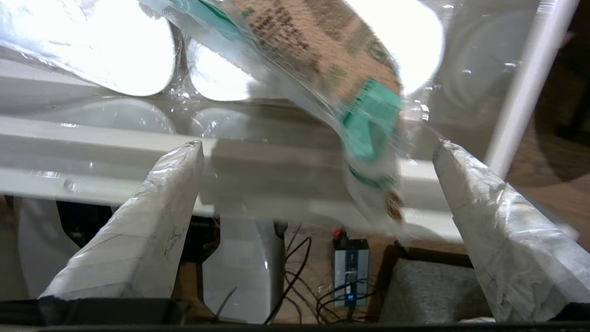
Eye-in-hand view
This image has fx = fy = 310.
From the camera, the spot at pixel (294, 262) is more distant than the spot at pixel (494, 53) by 66.2 cm.
In this photo, of the spot at pixel (118, 31) and the spot at pixel (46, 179), the more distant one is the spot at pixel (118, 31).
From the viewpoint of this photo, the spot at pixel (418, 177) is 23.3 cm away.
The camera is separated from the spot at pixel (8, 177) by 20.6 cm.
In the real scene, the spot at pixel (418, 177) and the spot at pixel (118, 31) are separated by 32.4 cm, point to point.
Seen from the camera, the spot at pixel (76, 135) lies at a depth of 23.5 cm.
